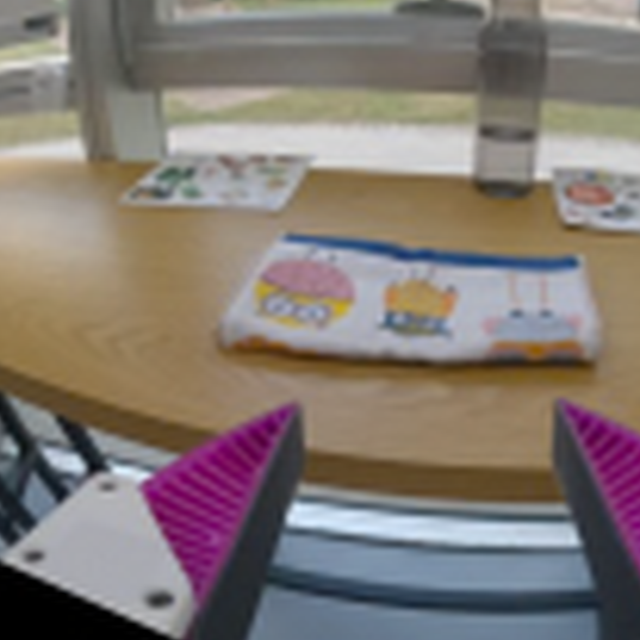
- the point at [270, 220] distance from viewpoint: 540 millimeters
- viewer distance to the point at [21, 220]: 585 millimeters
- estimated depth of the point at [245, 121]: 752 millimeters
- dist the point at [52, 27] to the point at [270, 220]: 439 millimeters
